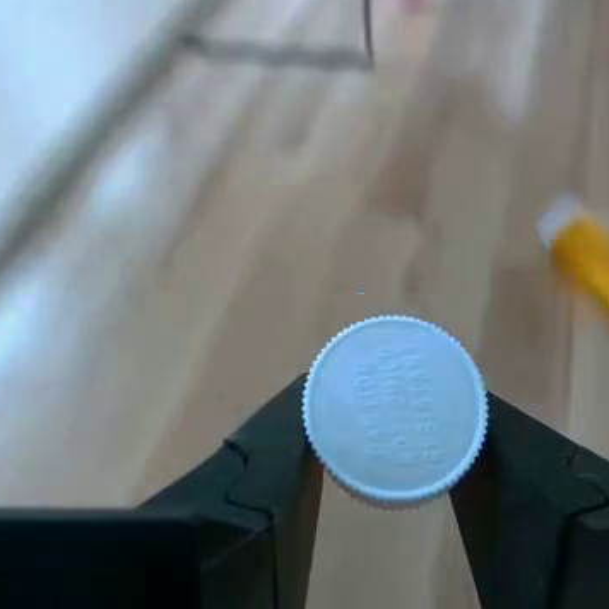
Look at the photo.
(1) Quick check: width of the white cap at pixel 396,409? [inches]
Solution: 1.0 inches
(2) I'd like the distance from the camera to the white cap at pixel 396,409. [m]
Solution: 0.077 metres
